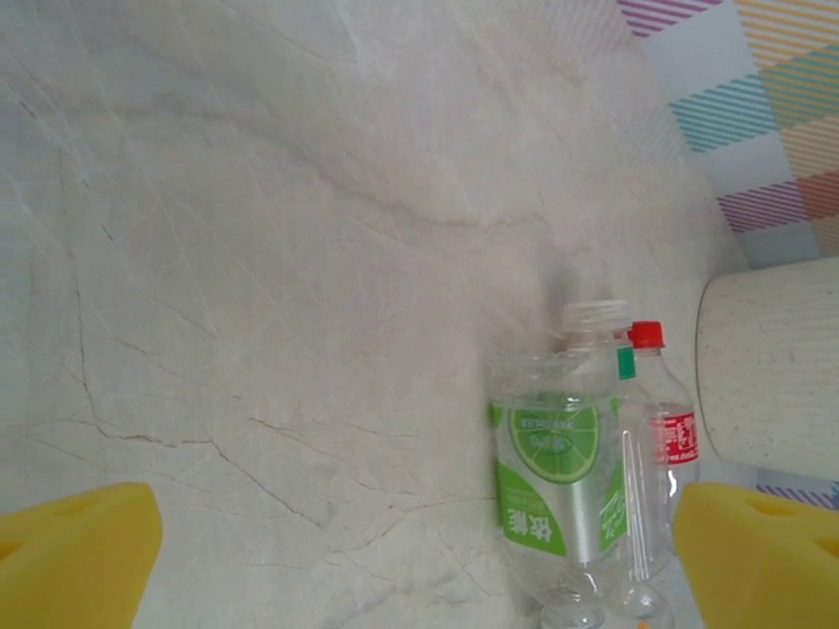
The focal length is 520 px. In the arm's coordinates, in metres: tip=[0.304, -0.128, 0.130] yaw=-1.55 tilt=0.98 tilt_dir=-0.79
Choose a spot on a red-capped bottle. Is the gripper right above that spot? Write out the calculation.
Red-capped bottle: at (662, 446)
Where the gripper would land: (167, 461)
Offset right in the picture ≈ 0.279 m
Offset up in the picture ≈ -0.013 m (as if seen from straight overhead; perspective puts the point's pixel above the landing spot)
Picture right, in the arm's axes = (cos(yaw), sin(yaw)) = (cos(-1.55), sin(-1.55)) = (0.021, -1.000)
Picture up, in the arm's axes = (-sin(yaw), cos(yaw)) = (1.000, 0.021)
Move = offset right · picture right + offset up · picture up = 0.279 · (0.021, -1.000) + (-0.013) · (1.000, 0.021) = (-0.007, -0.279) m
New position = tip + move = (0.304, -0.128) + (-0.007, -0.279) = (0.297, -0.407) m
Length of the move = √((-0.007)² + (-0.279)²) = 0.279 m
Lined up (within 0.02 m)? 0.279 ≥ 0.02, so no
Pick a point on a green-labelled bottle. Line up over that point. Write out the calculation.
Green-labelled bottle: at (561, 485)
Where the gripper would land: (167, 461)
Offset right in the picture ≈ 0.166 m
Offset up in the picture ≈ -0.022 m
Picture right, in the arm's axes = (cos(yaw), sin(yaw)) = (cos(-1.55), sin(-1.55)) = (0.021, -1.000)
Picture up, in the arm's axes = (-sin(yaw), cos(yaw)) = (1.000, 0.021)
Move = offset right · picture right + offset up · picture up = 0.166 · (0.021, -1.000) + (-0.022) · (1.000, 0.021) = (-0.019, -0.166) m
New position = tip + move = (0.304, -0.128) + (-0.019, -0.166) = (0.285, -0.294) m
Length of the move = √((-0.019)² + (-0.166)²) = 0.167 m
Lined up already (within 0.02 m)? 0.167 ≥ 0.02, so no
